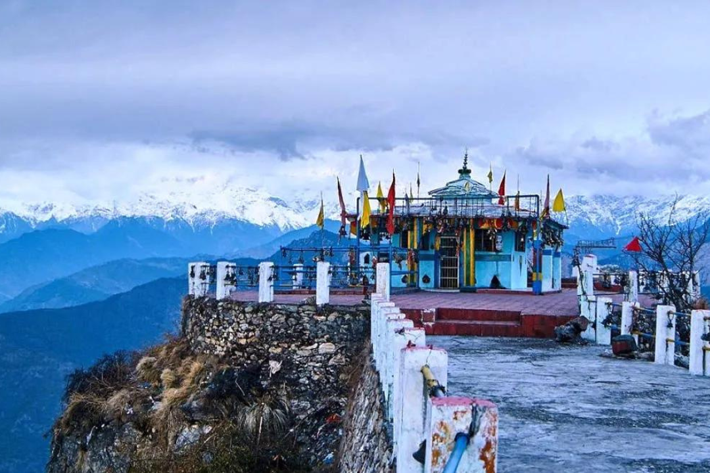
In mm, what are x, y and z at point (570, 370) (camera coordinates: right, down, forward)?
(2992, 1862, 9594)

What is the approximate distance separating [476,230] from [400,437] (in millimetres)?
17984

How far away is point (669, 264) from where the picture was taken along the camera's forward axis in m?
66.1

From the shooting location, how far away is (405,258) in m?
22.8

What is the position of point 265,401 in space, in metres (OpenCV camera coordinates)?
(-1.72, 3.18, 13.37)

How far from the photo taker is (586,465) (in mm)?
5133

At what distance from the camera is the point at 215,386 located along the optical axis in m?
13.7

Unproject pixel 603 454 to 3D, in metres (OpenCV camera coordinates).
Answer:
(1.94, 1.71, 5.40)

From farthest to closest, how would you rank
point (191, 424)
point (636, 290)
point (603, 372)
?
1. point (636, 290)
2. point (191, 424)
3. point (603, 372)

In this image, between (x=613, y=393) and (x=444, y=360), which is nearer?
(x=444, y=360)

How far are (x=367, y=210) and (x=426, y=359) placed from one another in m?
15.0

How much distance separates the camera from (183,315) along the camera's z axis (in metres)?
17.5

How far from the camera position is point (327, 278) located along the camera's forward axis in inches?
561

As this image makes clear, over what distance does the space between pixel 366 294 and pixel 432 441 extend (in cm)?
1175

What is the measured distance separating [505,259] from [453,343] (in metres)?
10.7

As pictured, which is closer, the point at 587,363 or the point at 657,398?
the point at 657,398

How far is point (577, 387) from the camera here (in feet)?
27.0

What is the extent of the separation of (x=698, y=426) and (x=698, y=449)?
91cm

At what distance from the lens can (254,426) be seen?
42.1 feet

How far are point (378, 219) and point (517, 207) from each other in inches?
193

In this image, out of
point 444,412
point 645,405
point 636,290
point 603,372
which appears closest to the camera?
point 444,412

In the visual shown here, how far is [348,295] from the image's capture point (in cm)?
1803
